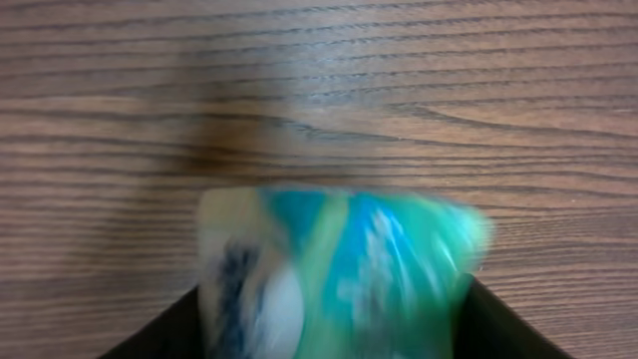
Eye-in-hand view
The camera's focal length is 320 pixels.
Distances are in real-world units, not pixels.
Euclidean distance the spot at <347, 263> to the spot at <616, 88>: 18.3 centimeters
the spot at <347, 263> depth from viewpoint: 7.4 centimeters
the spot at <278, 295> range from camera: 7.1 centimeters
depth to the spot at <616, 88>: 16.4 centimeters
nearest to cam (the spot at <166, 230>|the spot at <308, 311>): The spot at <308, 311>
the spot at <108, 60> camera range: 12.2 centimeters
distance between the spot at <166, 230> and the spot at <108, 60>: 7.1 centimeters
